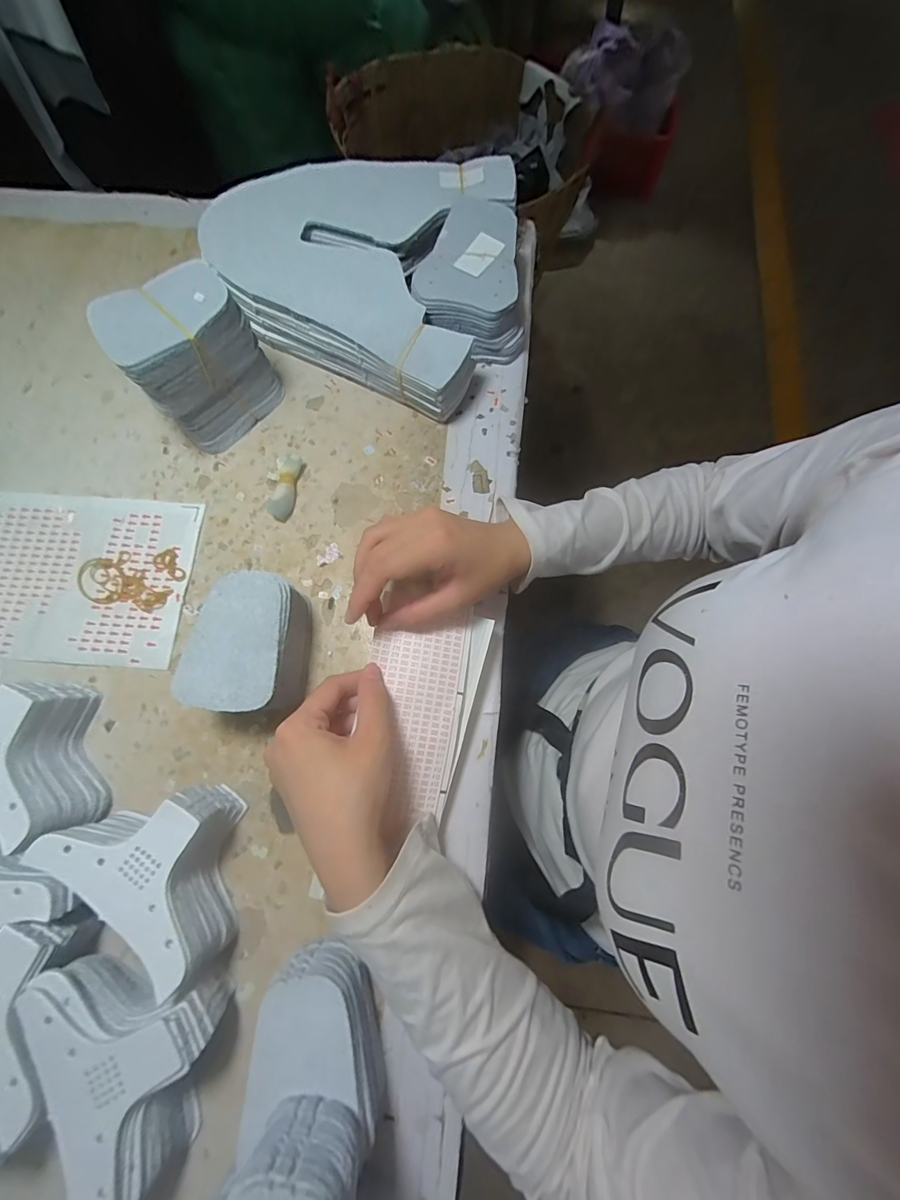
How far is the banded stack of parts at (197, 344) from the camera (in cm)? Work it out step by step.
Edge pixels: (110, 294), (235, 443)
True span ≈ 16.0 cm
Span in pixels = √((235 − 110)² + (443 − 294)²) = 194 px
Focal length ≈ 430 px
Depth = focal length × true span ÷ span in pixels = 430 × 16.0 ÷ 194 = 35.5 cm
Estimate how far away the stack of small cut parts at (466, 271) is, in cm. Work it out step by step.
Edge pixels: (475, 199), (476, 360)
True span ≈ 14.9 cm
Span in pixels = √((476 − 475)² + (360 − 199)²) = 161 px
Depth = focal length × true span ÷ span in pixels = 430 × 14.9 ÷ 161 = 39.8 cm
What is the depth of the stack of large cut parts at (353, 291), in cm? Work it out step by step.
Edge pixels: (201, 252), (516, 252)
True span ≈ 29.9 cm
Span in pixels = 516 − 201 = 315 px
Depth = focal length × true span ÷ span in pixels = 430 × 29.9 ÷ 315 = 40.8 cm
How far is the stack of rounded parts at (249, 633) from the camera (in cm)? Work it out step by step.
Edge pixels: (241, 571), (241, 714)
True span ≈ 10.6 cm
Span in pixels = 714 − 571 = 143 px
Depth = focal length × true span ÷ span in pixels = 430 × 10.6 ÷ 143 = 31.9 cm
